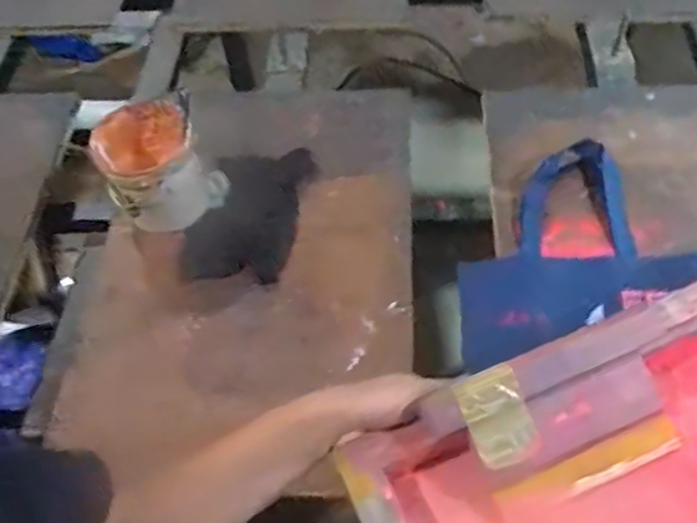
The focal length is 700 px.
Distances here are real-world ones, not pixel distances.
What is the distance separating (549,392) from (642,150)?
1.862ft

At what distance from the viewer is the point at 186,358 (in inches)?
32.10

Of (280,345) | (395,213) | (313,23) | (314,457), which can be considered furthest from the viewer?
(313,23)

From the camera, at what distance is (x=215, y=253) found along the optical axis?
0.905m

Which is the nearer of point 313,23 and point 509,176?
point 509,176

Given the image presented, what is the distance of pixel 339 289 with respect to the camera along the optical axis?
0.848 m

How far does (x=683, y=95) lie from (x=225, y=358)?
0.745 metres

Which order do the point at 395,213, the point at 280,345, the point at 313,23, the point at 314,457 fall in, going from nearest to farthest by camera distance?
the point at 314,457 → the point at 280,345 → the point at 395,213 → the point at 313,23

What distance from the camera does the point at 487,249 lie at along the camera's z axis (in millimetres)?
936

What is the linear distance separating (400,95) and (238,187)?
30.2 cm

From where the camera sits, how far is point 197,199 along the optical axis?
0.901 m

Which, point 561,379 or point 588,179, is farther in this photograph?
point 588,179

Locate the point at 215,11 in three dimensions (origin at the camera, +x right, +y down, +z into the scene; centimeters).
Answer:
(-26.9, -50.7, 142.0)

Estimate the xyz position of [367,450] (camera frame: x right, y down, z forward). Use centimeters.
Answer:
(1.5, 14.6, 54.0)

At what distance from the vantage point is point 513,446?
1.696 ft

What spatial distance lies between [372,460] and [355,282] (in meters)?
0.340

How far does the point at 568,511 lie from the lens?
533 millimetres

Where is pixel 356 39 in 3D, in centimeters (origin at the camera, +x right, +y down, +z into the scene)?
(2.6, -72.0, 226.5)

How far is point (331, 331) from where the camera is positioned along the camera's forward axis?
82.4cm

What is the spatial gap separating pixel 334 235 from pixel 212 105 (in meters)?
0.304

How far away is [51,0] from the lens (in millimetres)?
1363

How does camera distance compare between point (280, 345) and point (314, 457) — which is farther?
point (280, 345)

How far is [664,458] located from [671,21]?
957 millimetres
